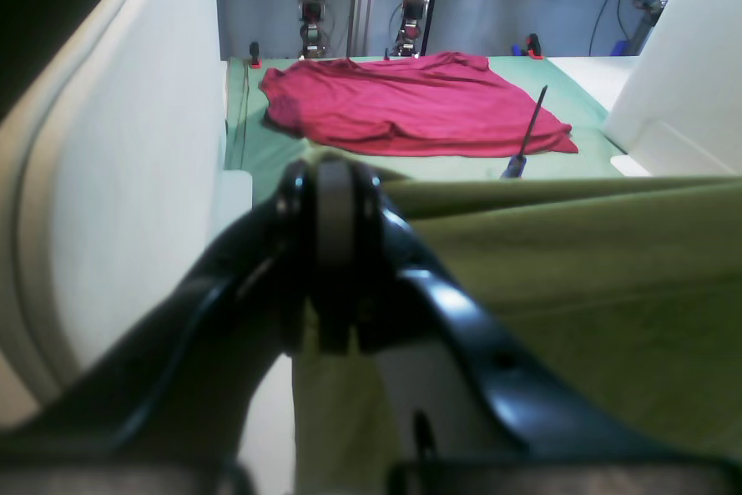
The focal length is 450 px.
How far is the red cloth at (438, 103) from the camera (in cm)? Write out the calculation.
Physical size ≈ 62.1 cm
Opposite edges: (269, 102), (534, 105)
Size in the image = √((534 − 269)² + (105 − 102)²) = 265 px
Distance from the camera = focal length × physical size ÷ size in the image = 450 × 62.1 ÷ 265 = 105.5 cm
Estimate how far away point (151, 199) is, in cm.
31.0
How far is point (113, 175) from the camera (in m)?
0.231
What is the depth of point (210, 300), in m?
0.074
